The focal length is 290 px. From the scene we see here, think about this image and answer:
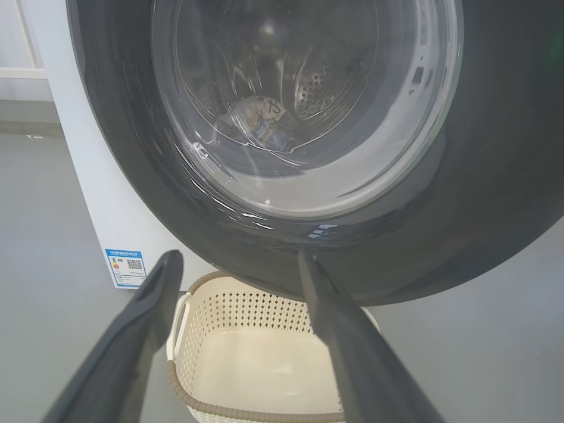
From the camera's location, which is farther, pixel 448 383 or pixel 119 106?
pixel 448 383

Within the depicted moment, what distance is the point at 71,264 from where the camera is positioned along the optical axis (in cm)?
61.8

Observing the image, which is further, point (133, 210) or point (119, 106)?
point (133, 210)

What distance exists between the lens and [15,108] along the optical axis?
1.026 metres

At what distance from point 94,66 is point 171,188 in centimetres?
17.2

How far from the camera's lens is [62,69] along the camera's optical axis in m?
0.328

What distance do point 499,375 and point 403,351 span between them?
6.79 inches

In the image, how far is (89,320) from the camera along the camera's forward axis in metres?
0.524

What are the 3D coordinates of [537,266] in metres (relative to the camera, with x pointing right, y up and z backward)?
(0.676, -0.144, -0.830)

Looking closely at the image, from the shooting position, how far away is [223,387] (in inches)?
18.96

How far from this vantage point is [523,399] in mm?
527

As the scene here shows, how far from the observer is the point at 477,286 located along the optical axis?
733mm

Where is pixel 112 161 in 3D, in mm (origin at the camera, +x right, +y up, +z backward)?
(-248, 74, -403)

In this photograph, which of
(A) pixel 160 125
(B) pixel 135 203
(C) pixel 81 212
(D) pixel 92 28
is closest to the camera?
(D) pixel 92 28

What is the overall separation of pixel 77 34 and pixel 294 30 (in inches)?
9.96

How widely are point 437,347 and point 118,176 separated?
2.126ft

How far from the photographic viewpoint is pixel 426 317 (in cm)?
64.0

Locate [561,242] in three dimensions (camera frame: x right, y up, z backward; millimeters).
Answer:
(835, -93, -933)

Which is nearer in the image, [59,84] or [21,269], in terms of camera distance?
[59,84]

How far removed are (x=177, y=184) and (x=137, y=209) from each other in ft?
0.389

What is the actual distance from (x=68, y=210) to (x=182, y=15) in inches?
27.11

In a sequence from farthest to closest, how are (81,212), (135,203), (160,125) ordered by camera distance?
1. (81,212)
2. (135,203)
3. (160,125)

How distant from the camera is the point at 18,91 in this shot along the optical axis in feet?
3.359
